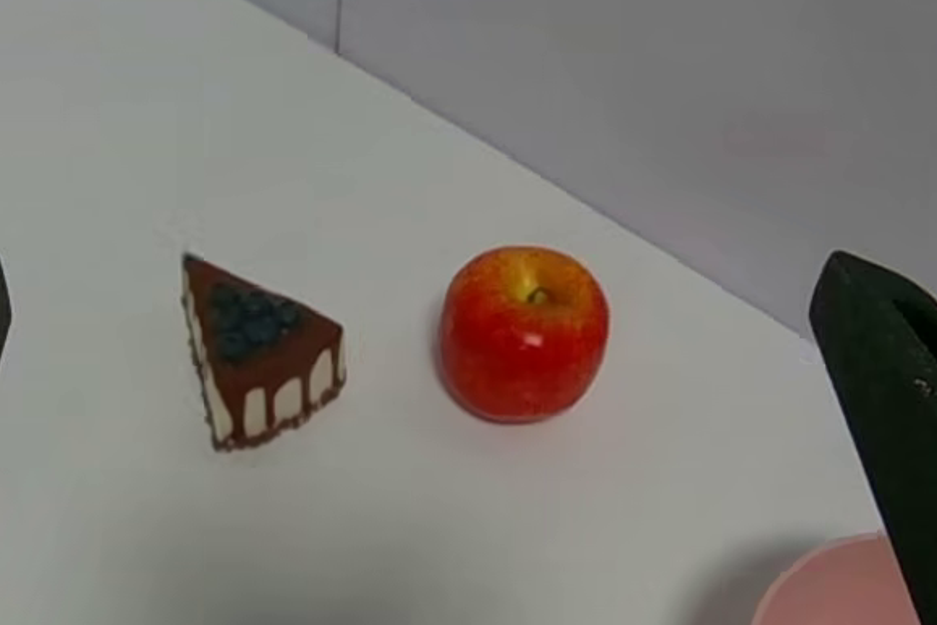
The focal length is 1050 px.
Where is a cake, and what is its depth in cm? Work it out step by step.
Position in the image: (267, 344)
Edges: (192, 355), (340, 330)
Size in the image = √((340 − 192)² + (355 − 330)²) = 150 px
Actual size ≈ 6.8 cm
Distance from the camera = focal length × actual size ÷ size in the image = 1050 × 6.8 ÷ 150 = 47.6 cm
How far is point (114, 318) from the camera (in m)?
0.538
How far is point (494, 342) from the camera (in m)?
0.464
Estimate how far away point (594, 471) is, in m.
0.491
